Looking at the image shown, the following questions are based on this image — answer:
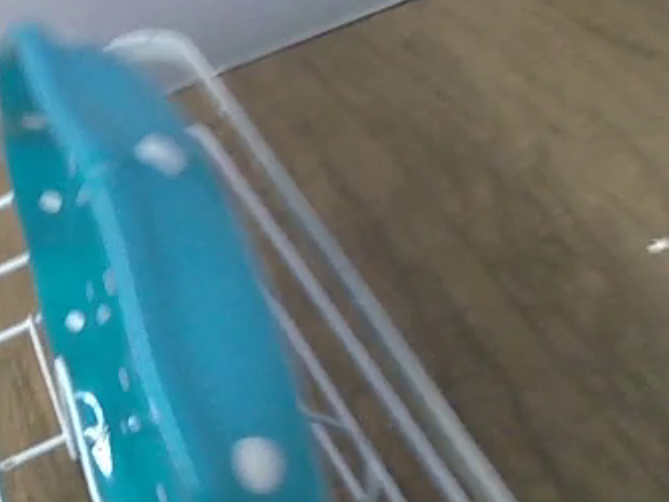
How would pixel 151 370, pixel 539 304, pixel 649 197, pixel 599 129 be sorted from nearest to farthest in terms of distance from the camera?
1. pixel 151 370
2. pixel 539 304
3. pixel 649 197
4. pixel 599 129

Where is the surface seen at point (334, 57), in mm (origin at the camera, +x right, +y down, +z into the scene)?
(-1, -108, 448)

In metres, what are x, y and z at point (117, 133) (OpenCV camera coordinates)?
(-0.035, -0.019, 0.123)

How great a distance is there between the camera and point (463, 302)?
33.3 centimetres

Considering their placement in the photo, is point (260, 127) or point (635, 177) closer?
point (635, 177)

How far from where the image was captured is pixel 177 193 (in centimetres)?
12.3

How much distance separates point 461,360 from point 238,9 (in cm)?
29.5

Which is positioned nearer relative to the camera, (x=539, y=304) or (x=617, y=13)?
(x=539, y=304)

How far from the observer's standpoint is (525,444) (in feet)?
0.95

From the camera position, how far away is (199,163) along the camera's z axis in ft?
0.42

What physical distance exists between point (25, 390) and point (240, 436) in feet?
0.78

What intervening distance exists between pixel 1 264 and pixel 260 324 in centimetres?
28.8

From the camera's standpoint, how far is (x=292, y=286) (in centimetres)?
34.5

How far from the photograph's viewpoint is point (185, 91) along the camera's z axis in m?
0.44

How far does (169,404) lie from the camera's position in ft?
0.36

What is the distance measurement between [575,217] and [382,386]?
0.12 meters

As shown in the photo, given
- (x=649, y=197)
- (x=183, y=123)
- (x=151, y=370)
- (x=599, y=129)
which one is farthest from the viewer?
(x=599, y=129)

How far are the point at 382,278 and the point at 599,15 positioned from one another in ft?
0.69

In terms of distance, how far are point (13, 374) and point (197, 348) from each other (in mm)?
245

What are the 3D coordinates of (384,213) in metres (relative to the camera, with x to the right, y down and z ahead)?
(0.022, -0.017, 0.369)

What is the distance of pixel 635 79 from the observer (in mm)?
412

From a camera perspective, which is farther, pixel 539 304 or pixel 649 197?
pixel 649 197

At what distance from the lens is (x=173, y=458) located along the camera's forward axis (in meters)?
0.11
